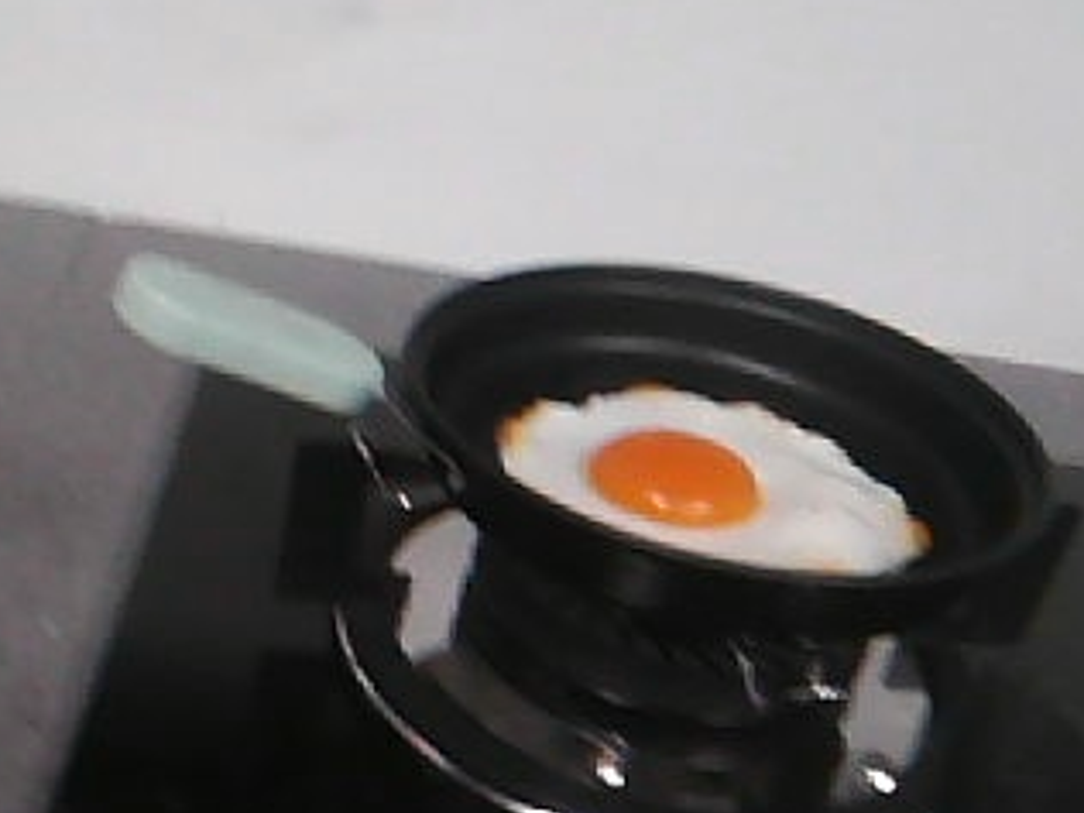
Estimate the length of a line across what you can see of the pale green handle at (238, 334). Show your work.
Real size ≈ 6.5 cm
Edge pixels: (114, 284), (381, 391)
Size in pixels = √((381 − 114)² + (391 − 284)²) = 288 px
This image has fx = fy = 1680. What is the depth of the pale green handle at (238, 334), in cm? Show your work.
Distance = focal length × real size ÷ size in pixels = 1680 × 6.5 ÷ 288 = 37.9 cm
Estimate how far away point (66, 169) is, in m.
0.701
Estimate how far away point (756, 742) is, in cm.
42.5
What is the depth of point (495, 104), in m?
0.680
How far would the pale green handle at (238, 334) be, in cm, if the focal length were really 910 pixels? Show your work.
Distance = focal length × real size ÷ size in pixels = 910 × 6.5 ÷ 288 = 20.5 cm
